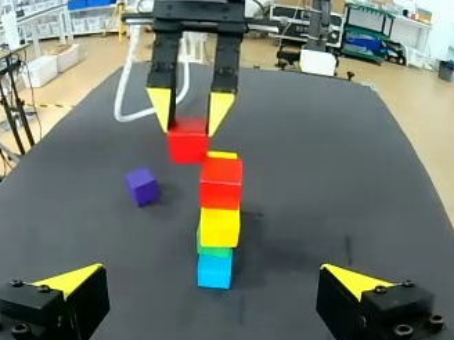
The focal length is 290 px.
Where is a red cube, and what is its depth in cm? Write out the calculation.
Pixel: (188, 136)
Opposite edges: (188, 119), (188, 162)
Span in pixels = 162 - 119 = 43 px
Physical span ≈ 3.6 cm
Distance from the camera = focal length × physical span / span in pixels = 290 × 3.6 / 43 = 24.3 cm
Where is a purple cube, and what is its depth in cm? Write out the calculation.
Pixel: (141, 183)
Opposite edges: (136, 171), (150, 202)
Span in pixels = √((150 - 136)² + (202 - 171)²) = 34 px
Physical span ≈ 4.2 cm
Distance from the camera = focal length × physical span / span in pixels = 290 × 4.2 / 34 = 35.8 cm
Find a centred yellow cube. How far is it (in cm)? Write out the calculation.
Pixel: (219, 224)
Opposite edges: (199, 227), (238, 229)
Span in pixels = √((238 - 199)² + (229 - 227)²) = 39 px
Physical span ≈ 3.1 cm
Distance from the camera = focal length × physical span / span in pixels = 290 × 3.1 / 39 = 23.1 cm
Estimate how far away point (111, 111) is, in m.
0.53
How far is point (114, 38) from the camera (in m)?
3.77
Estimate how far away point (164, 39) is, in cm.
22.6
